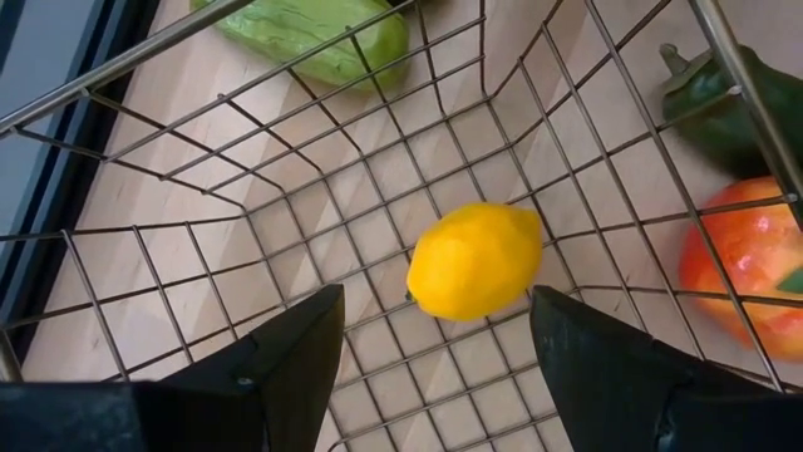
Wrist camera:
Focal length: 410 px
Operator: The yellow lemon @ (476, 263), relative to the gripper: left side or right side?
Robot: Right.
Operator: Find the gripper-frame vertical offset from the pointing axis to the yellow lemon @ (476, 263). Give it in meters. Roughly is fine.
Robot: Down 0.02 m.
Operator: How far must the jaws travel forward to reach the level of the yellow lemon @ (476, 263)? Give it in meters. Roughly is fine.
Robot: Approximately 0.07 m.
